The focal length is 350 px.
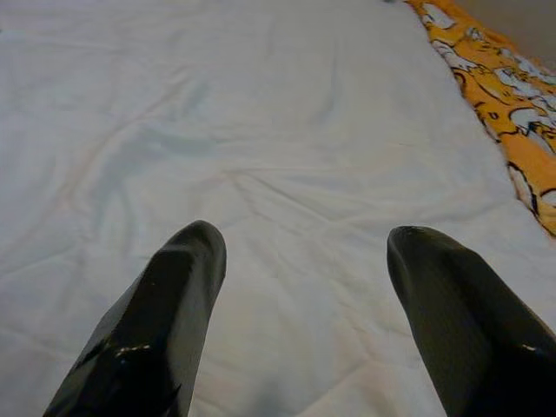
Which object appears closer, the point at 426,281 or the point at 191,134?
the point at 426,281

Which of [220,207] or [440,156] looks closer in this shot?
[220,207]

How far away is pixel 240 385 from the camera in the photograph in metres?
0.190

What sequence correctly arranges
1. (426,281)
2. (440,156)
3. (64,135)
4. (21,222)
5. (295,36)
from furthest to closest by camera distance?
(295,36)
(440,156)
(64,135)
(21,222)
(426,281)

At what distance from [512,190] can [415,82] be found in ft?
0.779

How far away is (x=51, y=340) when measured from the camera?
0.173m

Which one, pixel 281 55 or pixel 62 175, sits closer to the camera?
pixel 62 175

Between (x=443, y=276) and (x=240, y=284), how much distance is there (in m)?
0.158

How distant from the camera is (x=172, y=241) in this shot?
3.34 inches

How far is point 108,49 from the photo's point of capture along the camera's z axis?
31.1 centimetres

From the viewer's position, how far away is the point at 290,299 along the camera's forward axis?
22.3 centimetres

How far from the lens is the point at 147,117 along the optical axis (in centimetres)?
27.4

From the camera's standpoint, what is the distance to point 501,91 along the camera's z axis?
0.678 meters

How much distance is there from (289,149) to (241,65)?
5.42 inches

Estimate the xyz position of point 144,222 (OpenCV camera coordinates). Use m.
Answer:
(-0.081, 0.009, 0.217)

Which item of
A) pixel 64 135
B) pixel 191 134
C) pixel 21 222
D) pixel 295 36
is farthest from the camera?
pixel 295 36

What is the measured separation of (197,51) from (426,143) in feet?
0.955

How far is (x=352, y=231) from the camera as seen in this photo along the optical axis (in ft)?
0.914

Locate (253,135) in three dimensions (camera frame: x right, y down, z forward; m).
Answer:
(-0.020, -0.065, 0.313)

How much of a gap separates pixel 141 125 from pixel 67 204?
88mm

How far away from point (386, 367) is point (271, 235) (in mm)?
112

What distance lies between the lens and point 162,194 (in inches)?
9.23

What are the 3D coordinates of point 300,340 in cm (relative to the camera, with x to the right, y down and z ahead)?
(1.5, 7.9, 21.1)
